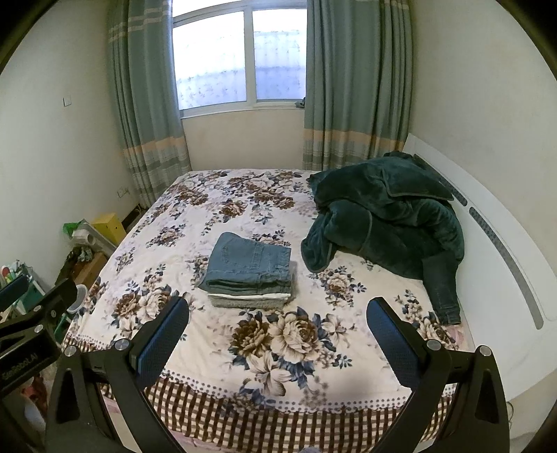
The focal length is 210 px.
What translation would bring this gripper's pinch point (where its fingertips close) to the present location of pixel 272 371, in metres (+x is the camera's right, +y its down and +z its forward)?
(-0.013, 0.387, 0.446)

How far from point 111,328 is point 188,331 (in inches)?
14.89

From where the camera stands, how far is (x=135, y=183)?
202.1cm

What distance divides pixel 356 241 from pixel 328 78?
1268 millimetres

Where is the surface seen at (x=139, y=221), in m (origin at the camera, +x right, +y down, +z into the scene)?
(-0.956, -0.107, 1.273)

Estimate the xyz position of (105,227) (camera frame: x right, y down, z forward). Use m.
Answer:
(-1.550, -0.085, 1.482)

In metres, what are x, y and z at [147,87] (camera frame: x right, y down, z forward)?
(-1.193, -1.375, 1.337)

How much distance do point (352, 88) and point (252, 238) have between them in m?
1.383

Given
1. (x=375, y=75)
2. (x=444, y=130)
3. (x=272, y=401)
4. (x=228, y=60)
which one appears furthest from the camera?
(x=228, y=60)

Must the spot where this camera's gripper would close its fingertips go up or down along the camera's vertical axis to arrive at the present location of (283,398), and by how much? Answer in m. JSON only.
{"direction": "down", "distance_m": 0.446}

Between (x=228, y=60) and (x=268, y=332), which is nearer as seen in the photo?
(x=268, y=332)

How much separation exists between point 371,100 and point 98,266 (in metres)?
2.585

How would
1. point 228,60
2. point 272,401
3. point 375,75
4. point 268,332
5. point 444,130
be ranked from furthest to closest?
point 228,60 > point 375,75 > point 444,130 > point 268,332 > point 272,401

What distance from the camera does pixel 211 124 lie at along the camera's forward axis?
169.9 cm

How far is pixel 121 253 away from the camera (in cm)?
102.9

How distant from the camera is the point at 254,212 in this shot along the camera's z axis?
123.7 cm

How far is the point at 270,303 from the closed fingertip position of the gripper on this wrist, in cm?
65.0

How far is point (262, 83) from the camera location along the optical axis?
1.555 m

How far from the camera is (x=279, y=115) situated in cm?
160.6

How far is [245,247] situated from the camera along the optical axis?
77.5cm

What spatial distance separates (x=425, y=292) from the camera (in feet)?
2.489

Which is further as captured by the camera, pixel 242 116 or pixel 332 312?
pixel 242 116

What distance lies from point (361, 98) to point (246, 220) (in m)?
1.317

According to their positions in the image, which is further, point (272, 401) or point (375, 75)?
point (375, 75)

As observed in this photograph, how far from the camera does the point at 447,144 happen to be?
922 millimetres

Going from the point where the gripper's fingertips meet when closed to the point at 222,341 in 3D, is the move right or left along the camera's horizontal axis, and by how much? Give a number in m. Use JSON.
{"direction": "left", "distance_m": 0.185}

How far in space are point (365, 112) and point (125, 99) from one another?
2207mm
